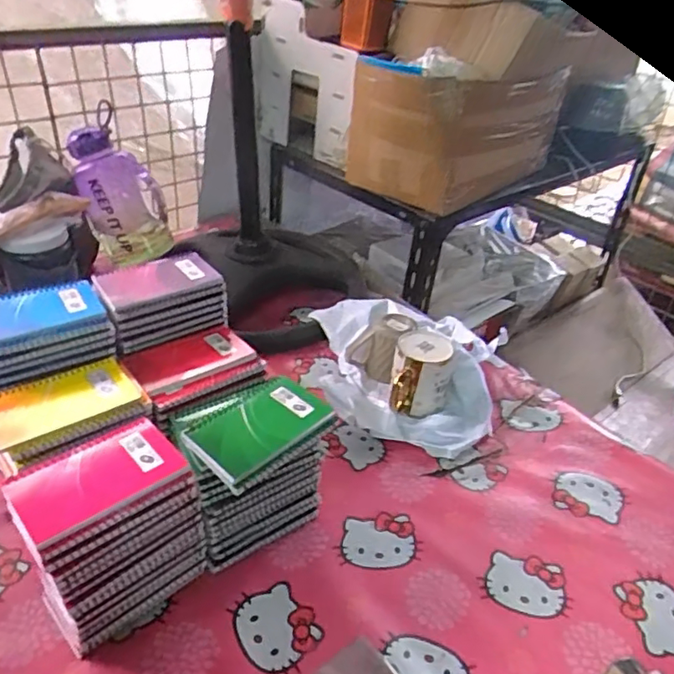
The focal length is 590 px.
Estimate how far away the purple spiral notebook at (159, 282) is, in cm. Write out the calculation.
Edges: (100, 297), (215, 270)
True size ≈ 14.3 cm
Apparent size = sqrt((215 - 100)^2 + (297 - 270)^2) = 118 px
Depth = focal length * true size / apparent size = 590 * 14.3 / 118 = 71.5 cm
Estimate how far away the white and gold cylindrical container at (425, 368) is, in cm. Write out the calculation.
Edges: (421, 328), (421, 418)
True size ≈ 12.5 cm
Apparent size = 418 - 328 = 90 px
Depth = focal length * true size / apparent size = 590 * 12.5 / 90 = 81.9 cm
